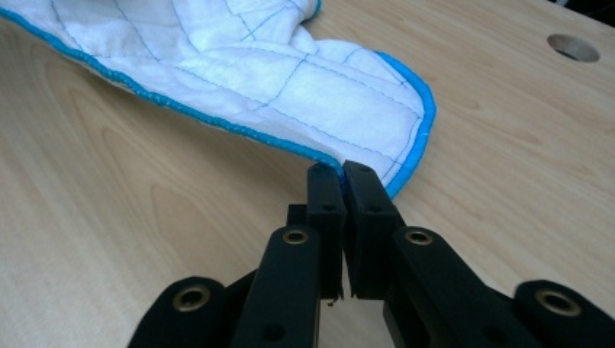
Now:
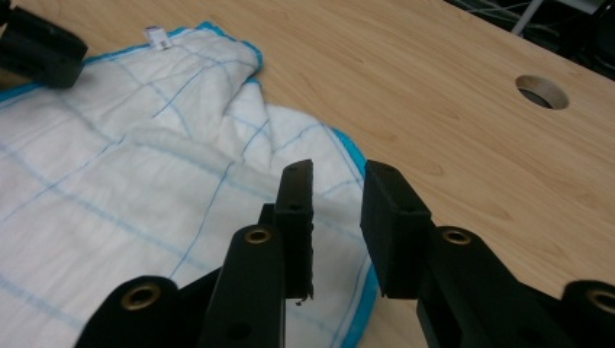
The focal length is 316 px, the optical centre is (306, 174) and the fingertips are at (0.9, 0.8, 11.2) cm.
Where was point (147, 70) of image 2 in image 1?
[239, 3]
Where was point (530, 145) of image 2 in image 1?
[560, 89]
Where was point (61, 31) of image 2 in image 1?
out of view
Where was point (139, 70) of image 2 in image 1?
[233, 2]
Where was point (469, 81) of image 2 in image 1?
[502, 38]
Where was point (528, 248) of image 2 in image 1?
[556, 166]
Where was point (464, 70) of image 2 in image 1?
[498, 29]
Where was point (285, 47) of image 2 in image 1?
[332, 4]
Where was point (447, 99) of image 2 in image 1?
[482, 51]
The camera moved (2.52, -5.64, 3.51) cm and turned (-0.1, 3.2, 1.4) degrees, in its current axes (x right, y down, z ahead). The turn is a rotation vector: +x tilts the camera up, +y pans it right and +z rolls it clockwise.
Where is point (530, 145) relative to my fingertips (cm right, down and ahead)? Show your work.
Same point in image 1: (560, 89)
Lens distortion: small
With the camera's turn undone = (560, 89) rotated by (0.1, -3.2, -1.4) degrees = (530, 86)
Disparity in y = 86 - 145 = -59 px
Pixels from centre = 86 - 174 = -88 px
Depth = (focal length * move down - pixels from centre * move ahead) / disparity = (316 * (-5.64) - (-88) * 3.51) / (-59) = (-1782.24 - (-308.88)) / (-59) = -1473.36 / (-59) = 25.0 cm
Right of the camera: about 18.0 cm
Down from the camera: about -2.3 cm
From the fingertips = (right, down, depth) - fingertips = (18.0, -2.3, 25.0) - (0.9, 0.8, 11.2) = (17.1, -3.1, 13.8) cm
Between the fingers? no
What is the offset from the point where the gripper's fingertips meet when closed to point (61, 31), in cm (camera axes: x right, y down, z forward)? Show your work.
Same point in image 1: out of view, so can't triangulate
Estimated depth: about 20.6 cm
Right of the camera: about -16.1 cm
Down from the camera: about -9.5 cm
From the fingertips = (right, down, depth) - fingertips = (-16.1, -9.5, 20.6) - (0.9, 0.8, 11.2) = (-17.0, -10.3, 9.4) cm
Between the fingers? no
